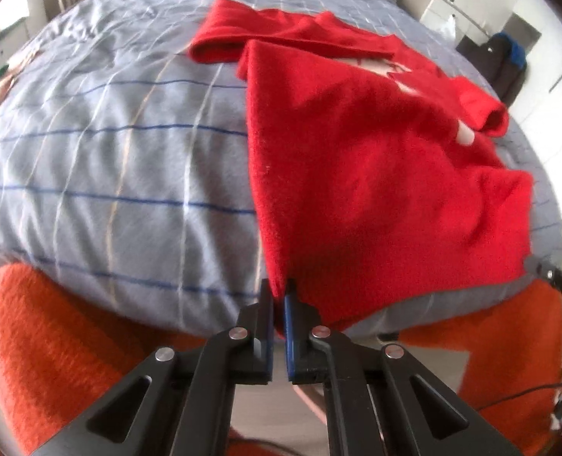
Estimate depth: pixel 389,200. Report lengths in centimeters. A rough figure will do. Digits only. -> 14
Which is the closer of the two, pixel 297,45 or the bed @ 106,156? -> bed @ 106,156
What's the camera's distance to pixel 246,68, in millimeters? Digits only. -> 164
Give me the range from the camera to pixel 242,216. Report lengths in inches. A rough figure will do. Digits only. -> 6
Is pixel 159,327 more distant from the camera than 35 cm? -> no
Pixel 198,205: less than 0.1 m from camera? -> no
